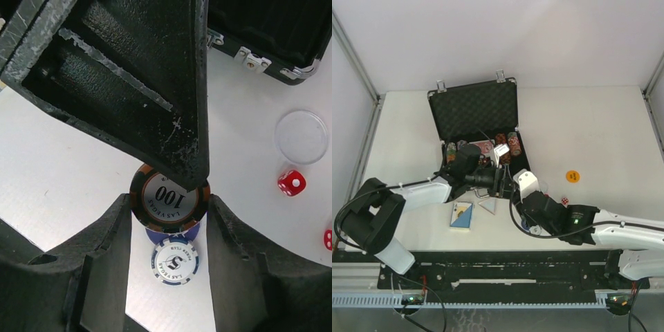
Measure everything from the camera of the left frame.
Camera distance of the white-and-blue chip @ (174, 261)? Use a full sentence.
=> From the viewpoint of this photo, the white-and-blue chip @ (174, 261) is 0.250 meters away.
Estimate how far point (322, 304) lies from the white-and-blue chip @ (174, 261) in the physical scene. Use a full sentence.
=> As the crow flies, the white-and-blue chip @ (174, 261) to point (322, 304) is 0.221 meters.
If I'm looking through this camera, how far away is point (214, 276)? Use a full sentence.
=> The camera sees point (214, 276) at a depth of 0.107 meters.
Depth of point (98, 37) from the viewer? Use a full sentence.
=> In camera coordinates, point (98, 37) has a depth of 0.093 meters.
